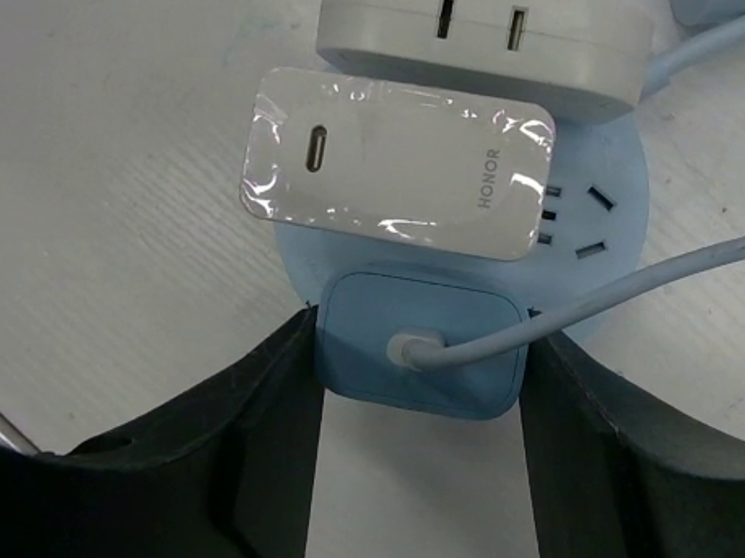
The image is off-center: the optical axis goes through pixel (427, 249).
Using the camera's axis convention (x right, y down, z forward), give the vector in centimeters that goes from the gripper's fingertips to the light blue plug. (0.0, 0.4, -2.8)
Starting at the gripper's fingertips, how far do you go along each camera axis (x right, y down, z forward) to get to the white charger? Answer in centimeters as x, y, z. (-0.7, -3.3, -3.5)
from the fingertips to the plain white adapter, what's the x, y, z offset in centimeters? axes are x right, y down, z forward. (1.1, -5.7, -3.7)
